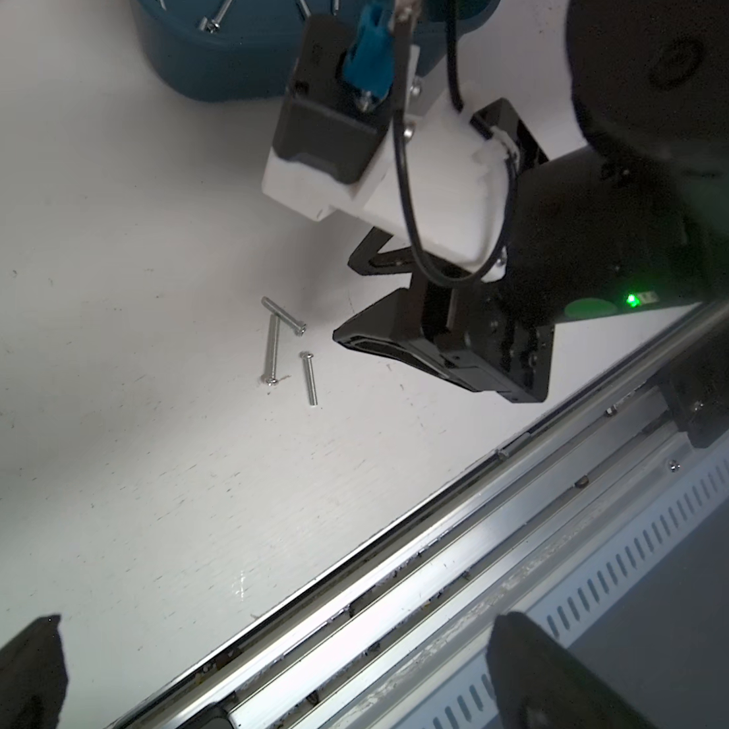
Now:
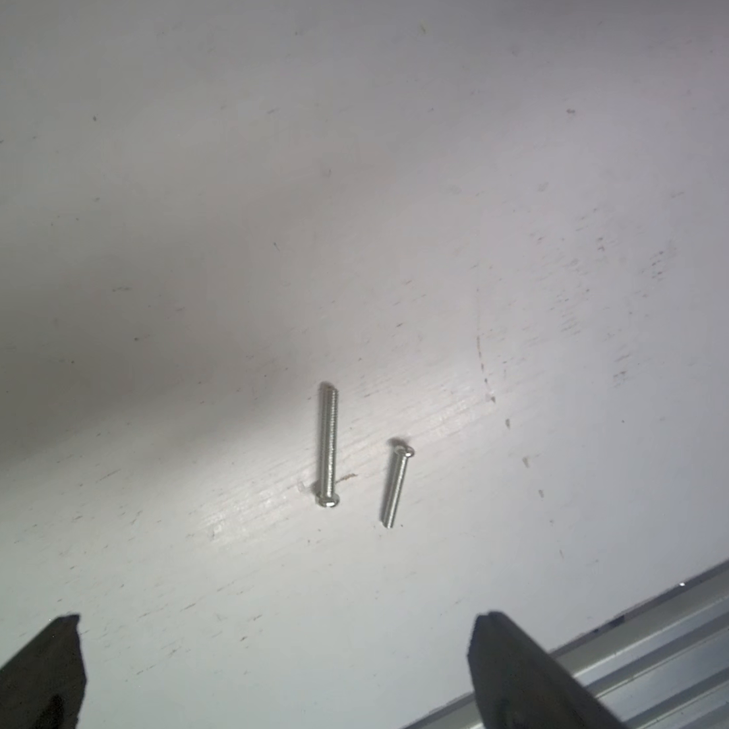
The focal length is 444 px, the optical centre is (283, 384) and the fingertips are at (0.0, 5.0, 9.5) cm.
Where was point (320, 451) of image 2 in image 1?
[268, 351]
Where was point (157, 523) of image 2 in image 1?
[169, 409]
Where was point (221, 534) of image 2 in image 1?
[209, 415]
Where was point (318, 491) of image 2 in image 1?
[267, 378]
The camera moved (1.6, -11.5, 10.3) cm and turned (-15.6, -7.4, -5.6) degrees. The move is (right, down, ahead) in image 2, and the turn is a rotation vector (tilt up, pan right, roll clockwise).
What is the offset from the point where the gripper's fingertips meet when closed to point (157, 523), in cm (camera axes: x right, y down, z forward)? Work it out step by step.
Same point in image 1: (169, 409)
Lens distortion: small
With the camera's turn undone = (169, 409) rotated by (15.6, 7.4, 5.6) degrees = (231, 279)
Disparity in y = 279 - 523 = -244 px
Pixels from centre = 279 - 384 = -105 px
Depth = (focal length * move down - pixels from centre * move ahead) / disparity = (444 * (-11.5) - (-105) * 10.3) / (-244) = (-5106 - (-1081.5)) / (-244) = -4024.5 / (-244) = 16.5 cm
Right of the camera ~ -4.7 cm
Down from the camera ~ 4.8 cm
From the fingertips = (right, down, depth) - fingertips = (-4.7, 4.8, 16.5) - (0.0, 5.0, 9.5) = (-4.7, -0.2, 7.0) cm
Between the fingers? no
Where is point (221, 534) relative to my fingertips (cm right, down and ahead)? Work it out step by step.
Same point in image 1: (209, 415)
Lens distortion: small
With the camera's turn undone = (209, 415) rotated by (15.6, 7.4, 5.6) degrees = (270, 289)
Disparity in y = 289 - 534 = -245 px
Pixels from centre = 289 - 384 = -95 px
Depth = (focal length * move down - pixels from centre * move ahead) / disparity = (444 * (-11.5) - (-95) * 10.3) / (-245) = (-5106 - (-978.5)) / (-245) = -4127.5 / (-245) = 16.8 cm
Right of the camera ~ -2.4 cm
Down from the camera ~ 5.3 cm
From the fingertips = (right, down, depth) - fingertips = (-2.4, 5.3, 16.8) - (0.0, 5.0, 9.5) = (-2.4, 0.3, 7.3) cm
Between the fingers? no
